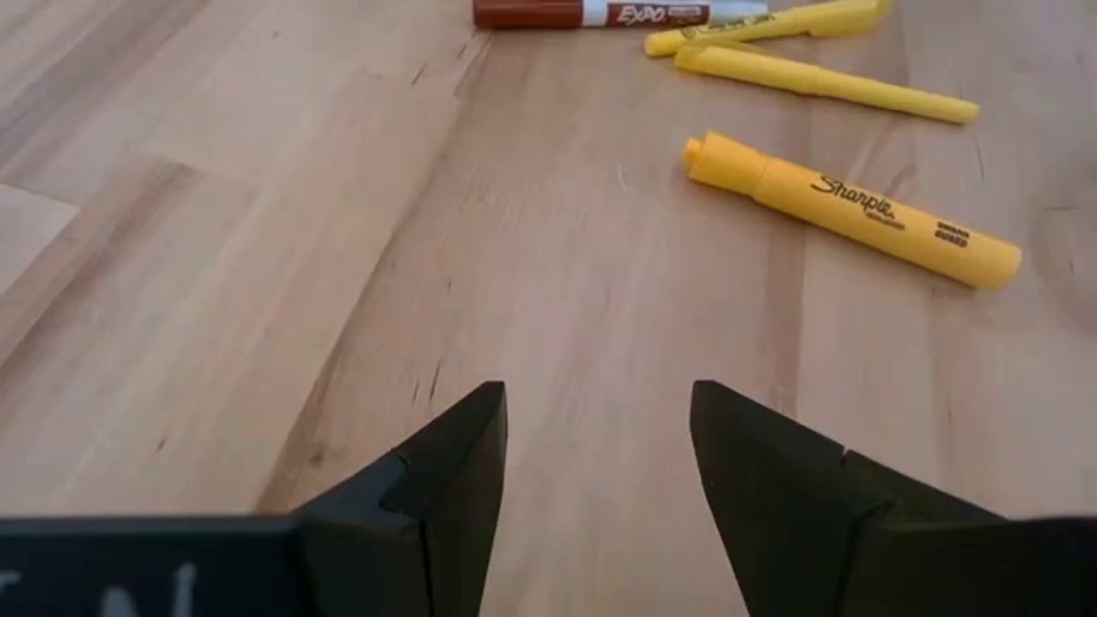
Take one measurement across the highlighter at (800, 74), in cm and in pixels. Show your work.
Real size ~ 13.7 cm
Edge pixels: (679, 49), (977, 111)
Size in the image = sqrt((977 - 679)**2 + (111 - 49)**2) = 304 px
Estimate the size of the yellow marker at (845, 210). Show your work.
Real size ~ 12.4 cm
Edge pixels: (686, 150), (1015, 274)
Size in the image = sqrt((1015 - 686)**2 + (274 - 150)**2) = 352 px
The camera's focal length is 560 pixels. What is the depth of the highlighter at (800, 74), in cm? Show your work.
Distance = focal length * real size / size in the image = 560 * 13.7 / 304 = 25.2 cm
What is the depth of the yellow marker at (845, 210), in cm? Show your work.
Distance = focal length * real size / size in the image = 560 * 12.4 / 352 = 19.7 cm
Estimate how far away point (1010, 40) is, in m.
0.288
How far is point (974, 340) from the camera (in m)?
0.195
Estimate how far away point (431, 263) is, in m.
0.181
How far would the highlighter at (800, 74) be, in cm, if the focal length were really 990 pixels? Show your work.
Distance = focal length * real size / size in the image = 990 * 13.7 / 304 = 44.6 cm
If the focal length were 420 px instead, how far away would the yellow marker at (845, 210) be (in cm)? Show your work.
Distance = focal length * real size / size in the image = 420 * 12.4 / 352 = 14.8 cm
